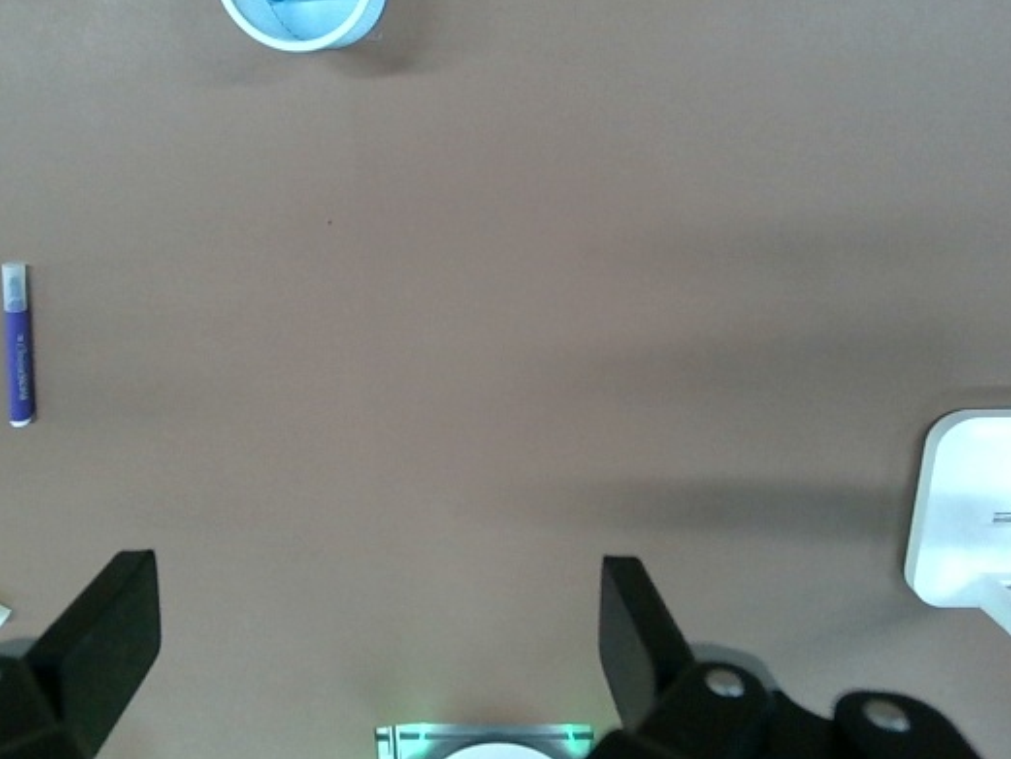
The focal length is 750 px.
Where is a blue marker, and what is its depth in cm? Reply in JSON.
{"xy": [16, 313], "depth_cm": 56.6}
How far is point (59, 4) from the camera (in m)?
0.508
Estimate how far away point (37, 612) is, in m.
0.655
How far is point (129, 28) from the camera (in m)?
0.510
